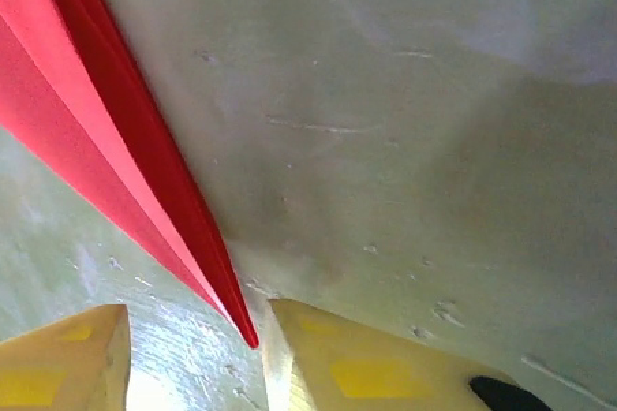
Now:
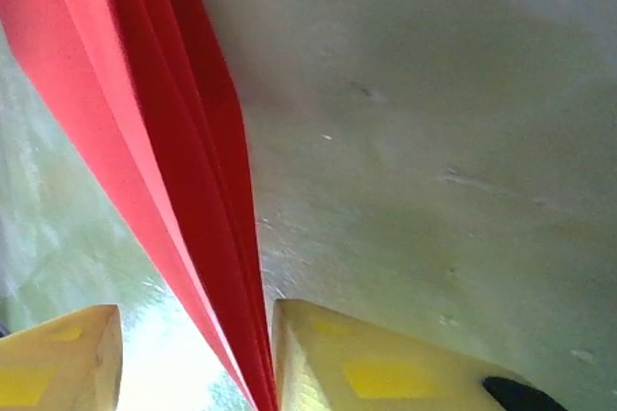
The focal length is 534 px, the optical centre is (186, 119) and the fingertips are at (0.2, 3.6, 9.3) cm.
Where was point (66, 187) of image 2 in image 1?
out of view
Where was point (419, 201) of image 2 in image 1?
[252, 144]
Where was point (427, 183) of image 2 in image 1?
[255, 128]
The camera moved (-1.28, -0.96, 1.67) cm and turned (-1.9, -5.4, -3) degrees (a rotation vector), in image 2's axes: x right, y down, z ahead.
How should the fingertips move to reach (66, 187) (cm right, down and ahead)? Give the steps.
Match in image 1: out of view, so can't triangulate
Estimated depth ≈ 17.7 cm
Right of the camera = (x − centre x) × depth ÷ focal length = (66 − 186) × 17.7 ÷ 534 = -4.0 cm
Down from the camera = (y − centre y) × depth ÷ focal length = (187 − 119) × 17.7 ÷ 534 = 2.3 cm
Offset = (right, down, depth) − fingertips = (-4.0, 2.3, 17.7) − (0.2, 3.6, 9.3) = (-4.2, -1.3, 8.4) cm
Would closing now pinch that exact spot? no
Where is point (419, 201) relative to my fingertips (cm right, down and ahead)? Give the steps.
Match in image 1: (252, 144)
Lens distortion: small
Without the rotation = (252, 144) rotated by (1.9, 5.4, 3) degrees = (303, 131)
Shift in x = 303 − 419 = -116 px
Pixels from centre = 303 − 186 = 117 px
Depth = (focal length × move right − pixels from centre × move ahead) ÷ shift = (534 × (-1.28) − 117 × 1.67) ÷ (-116) = (-683.52 − 195.39) ÷ (-116) = -878.91 ÷ (-116) = 7.6 cm
Right of the camera = (x − centre x) × depth ÷ focal length = (419 − 186) × 7.6 ÷ 534 = 3.3 cm
Down from the camera = (y − centre y) × depth ÷ focal length = (201 − 119) × 7.6 ÷ 534 = 1.2 cm
Offset = (right, down, depth) − fingertips = (3.3, 1.2, 7.6) − (0.2, 3.6, 9.3) = (3.1, -2.4, -1.7) cm
Would closing now pinch that exact spot? no
